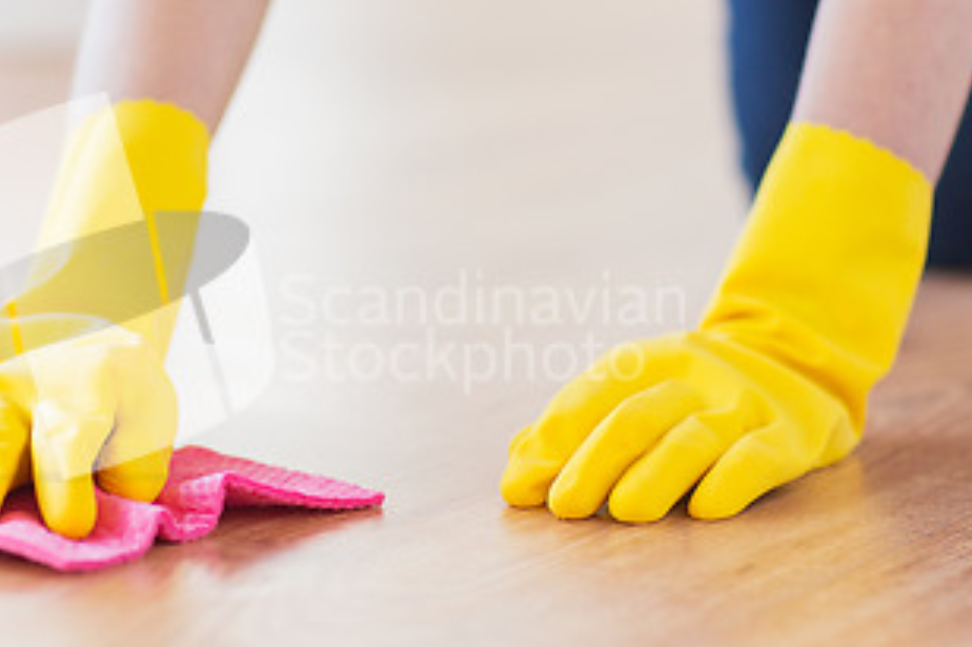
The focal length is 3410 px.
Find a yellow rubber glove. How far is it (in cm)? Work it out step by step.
Location: (749, 351)
Endpoints: (560, 516), (923, 178)
Apparent span = √((923 - 560)² + (516 - 178)²) = 496 px
Actual span ≈ 21.4 cm
Depth = focal length · actual span / apparent span = 3410 · 21.4 / 496 = 147.1 cm
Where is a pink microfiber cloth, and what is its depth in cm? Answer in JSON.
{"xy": [20, 516], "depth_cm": 138.4}
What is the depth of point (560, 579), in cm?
135.3
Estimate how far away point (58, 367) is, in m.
1.417
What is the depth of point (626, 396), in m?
1.446
